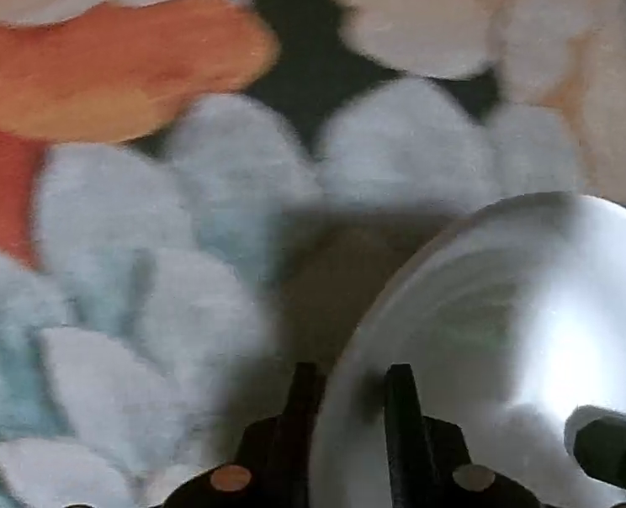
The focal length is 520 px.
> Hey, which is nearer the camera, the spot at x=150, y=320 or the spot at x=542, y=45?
The spot at x=150, y=320 is in front.
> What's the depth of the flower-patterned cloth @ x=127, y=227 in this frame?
I'd say 20.1 centimeters.
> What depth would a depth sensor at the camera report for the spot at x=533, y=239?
Around 11.4 centimeters.
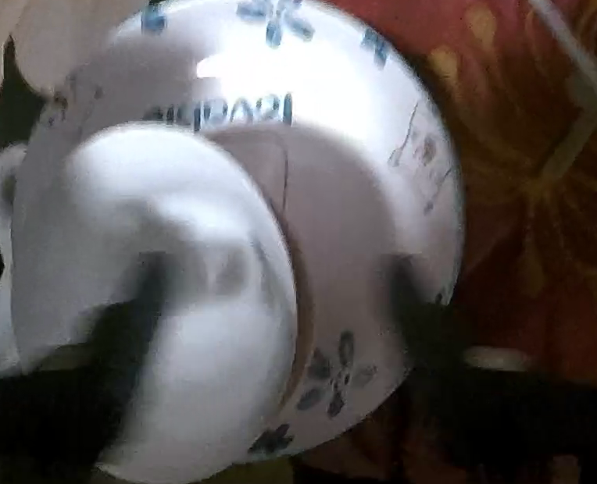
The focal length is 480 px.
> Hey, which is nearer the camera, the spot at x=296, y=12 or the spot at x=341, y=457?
The spot at x=296, y=12 is in front.
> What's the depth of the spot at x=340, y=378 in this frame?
I'd say 17.2 centimeters.
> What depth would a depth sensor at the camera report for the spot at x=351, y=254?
Around 18.9 centimeters.
